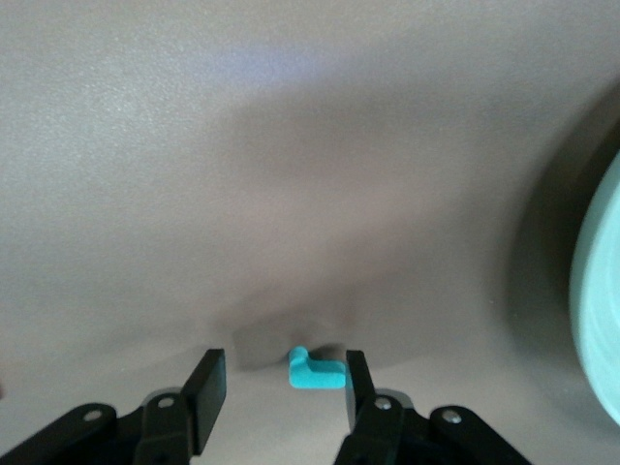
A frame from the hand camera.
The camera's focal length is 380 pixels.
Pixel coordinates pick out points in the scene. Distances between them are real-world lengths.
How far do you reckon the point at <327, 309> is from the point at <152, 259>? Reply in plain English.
8 cm

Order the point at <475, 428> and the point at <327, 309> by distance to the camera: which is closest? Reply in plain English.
The point at <475, 428> is the nearer one.

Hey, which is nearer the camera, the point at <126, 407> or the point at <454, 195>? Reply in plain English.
The point at <454, 195>, it seems.

